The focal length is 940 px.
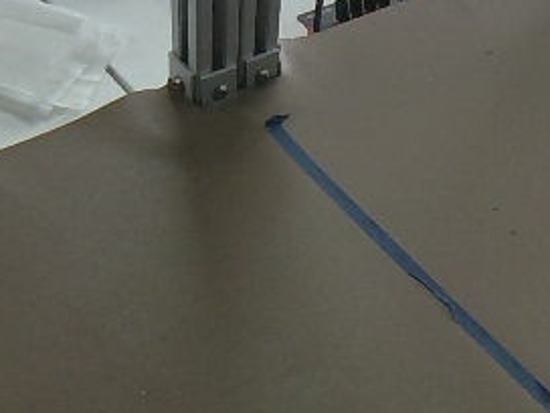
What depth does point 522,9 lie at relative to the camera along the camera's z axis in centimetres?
73.4

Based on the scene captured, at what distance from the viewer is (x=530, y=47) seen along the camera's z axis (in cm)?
70.3

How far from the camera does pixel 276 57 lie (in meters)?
0.635

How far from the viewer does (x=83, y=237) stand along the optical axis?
0.547 metres

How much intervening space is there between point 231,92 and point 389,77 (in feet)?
0.371

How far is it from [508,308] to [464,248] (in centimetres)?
5.0

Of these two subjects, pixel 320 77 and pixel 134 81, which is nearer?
pixel 320 77

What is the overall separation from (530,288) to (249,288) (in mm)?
165

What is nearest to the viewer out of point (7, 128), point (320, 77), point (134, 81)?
point (320, 77)

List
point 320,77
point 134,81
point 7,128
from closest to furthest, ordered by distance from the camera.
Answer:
point 320,77 < point 7,128 < point 134,81

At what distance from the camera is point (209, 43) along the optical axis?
0.591 meters

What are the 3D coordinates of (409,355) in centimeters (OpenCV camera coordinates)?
(7.2, 8.1, 50.5)

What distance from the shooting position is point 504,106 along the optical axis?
655 mm

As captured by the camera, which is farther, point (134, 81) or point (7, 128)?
point (134, 81)

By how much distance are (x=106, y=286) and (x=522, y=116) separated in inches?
12.14

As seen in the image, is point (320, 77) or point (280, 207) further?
point (320, 77)

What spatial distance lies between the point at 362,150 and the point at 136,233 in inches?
6.12

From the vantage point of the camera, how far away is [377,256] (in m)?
0.553

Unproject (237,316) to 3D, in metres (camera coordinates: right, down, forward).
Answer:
(-0.020, 0.060, 0.516)

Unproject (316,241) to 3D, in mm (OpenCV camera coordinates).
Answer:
(24, 21, 556)

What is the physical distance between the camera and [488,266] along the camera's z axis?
0.554 m

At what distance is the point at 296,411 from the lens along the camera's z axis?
47.7cm

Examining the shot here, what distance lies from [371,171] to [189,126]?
0.383 feet
